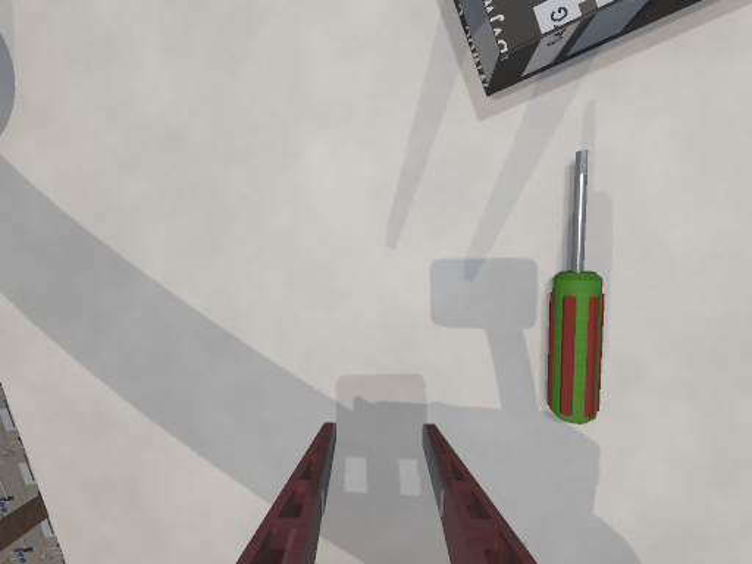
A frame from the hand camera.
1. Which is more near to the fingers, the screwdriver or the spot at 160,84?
the screwdriver
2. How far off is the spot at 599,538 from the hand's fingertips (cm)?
13.7 cm
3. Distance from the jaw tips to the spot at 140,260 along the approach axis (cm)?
6.7 cm
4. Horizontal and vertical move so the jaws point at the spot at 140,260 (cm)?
left by 14.2 cm; up by 7.0 cm
